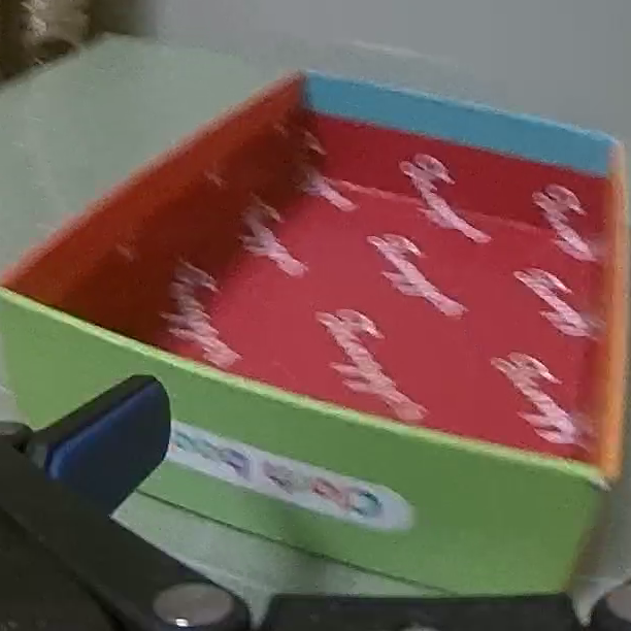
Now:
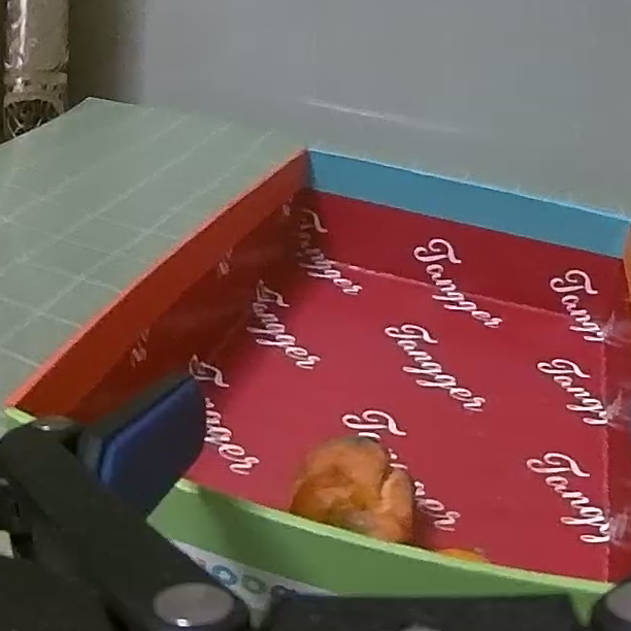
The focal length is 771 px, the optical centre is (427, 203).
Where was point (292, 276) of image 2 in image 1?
[286, 193]
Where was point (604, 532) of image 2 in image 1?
[568, 433]
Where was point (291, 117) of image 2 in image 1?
[306, 51]
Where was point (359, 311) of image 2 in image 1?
[348, 224]
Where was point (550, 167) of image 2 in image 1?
[555, 99]
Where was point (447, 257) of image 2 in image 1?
[437, 174]
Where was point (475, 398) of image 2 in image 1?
[454, 305]
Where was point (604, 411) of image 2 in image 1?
[581, 322]
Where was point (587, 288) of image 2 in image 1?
[571, 204]
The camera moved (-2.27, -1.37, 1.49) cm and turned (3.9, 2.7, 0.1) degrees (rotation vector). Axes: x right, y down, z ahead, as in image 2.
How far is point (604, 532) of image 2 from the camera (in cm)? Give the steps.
Same point in image 1: (568, 433)
Lens distortion: too large to triangulate
Estimated depth ≈ 23.4 cm
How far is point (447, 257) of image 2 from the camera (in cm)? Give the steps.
Same point in image 1: (437, 174)
Lens distortion: small
Without the rotation = (437, 174) rotated by (-3.9, -2.7, -0.1) degrees = (401, 227)
Parallax in x = 401 − 447 = -46 px
Pixels from centre = 401 − 427 = -26 px
Depth = (focal length × move right − pixels from centre × move ahead) ÷ parallax = (771 × (-2.27) − (-26) × 1.49) ÷ (-46) = (-1750.17 − (-38.74)) ÷ (-46) = -1711.43 ÷ (-46) = 37.2 cm
